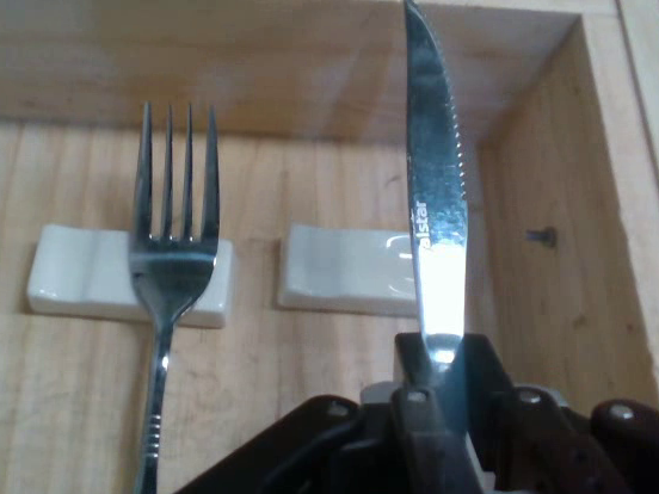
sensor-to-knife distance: 0.184 m.
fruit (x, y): Not in view.
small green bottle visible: False.
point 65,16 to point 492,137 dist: 0.186 m.
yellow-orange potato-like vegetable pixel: Can't see any yellow-orange potato-like vegetable.
